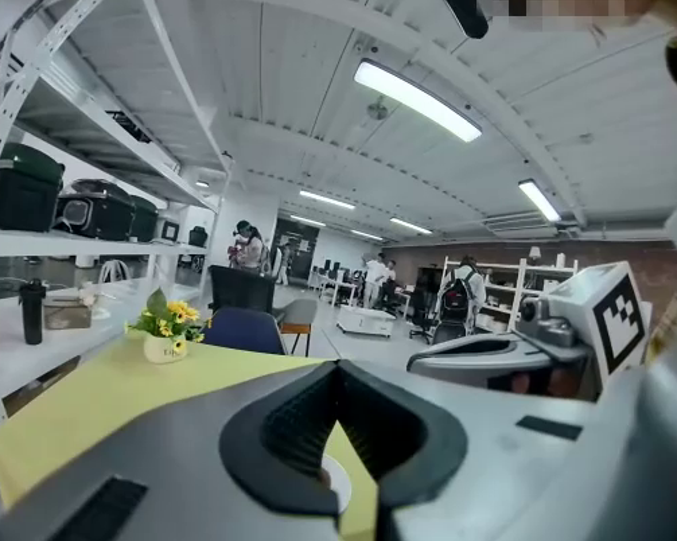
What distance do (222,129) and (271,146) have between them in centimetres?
84.2

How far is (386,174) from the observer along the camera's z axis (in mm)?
3219

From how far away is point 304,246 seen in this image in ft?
17.602

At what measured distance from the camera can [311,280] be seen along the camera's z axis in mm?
5344

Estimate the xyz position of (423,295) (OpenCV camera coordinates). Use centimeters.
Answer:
(196.2, 58.5, 452.0)

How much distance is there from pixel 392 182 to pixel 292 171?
2.049 m

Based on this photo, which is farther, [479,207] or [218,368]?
[479,207]

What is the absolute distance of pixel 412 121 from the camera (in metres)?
1.936

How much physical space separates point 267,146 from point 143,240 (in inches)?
114.10

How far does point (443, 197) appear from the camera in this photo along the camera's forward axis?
348.2 centimetres

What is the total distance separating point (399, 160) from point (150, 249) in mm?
3200

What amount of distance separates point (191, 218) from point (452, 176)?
6.268 metres

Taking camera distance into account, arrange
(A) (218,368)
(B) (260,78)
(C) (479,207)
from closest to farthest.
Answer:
(A) (218,368) → (B) (260,78) → (C) (479,207)

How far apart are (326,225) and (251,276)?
4074 mm

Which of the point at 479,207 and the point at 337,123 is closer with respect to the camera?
the point at 337,123

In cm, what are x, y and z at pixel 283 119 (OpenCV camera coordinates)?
(-73.6, -205.1, 228.8)

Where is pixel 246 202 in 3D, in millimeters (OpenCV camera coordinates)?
(-2576, -1912, 5223)

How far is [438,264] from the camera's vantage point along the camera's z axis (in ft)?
16.472

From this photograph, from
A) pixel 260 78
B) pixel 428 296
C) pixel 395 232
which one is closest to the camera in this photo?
pixel 260 78

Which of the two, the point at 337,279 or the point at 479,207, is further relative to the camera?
the point at 337,279

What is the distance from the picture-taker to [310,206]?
5.063m

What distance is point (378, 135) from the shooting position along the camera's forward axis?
2.339m

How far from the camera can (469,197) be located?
3287mm
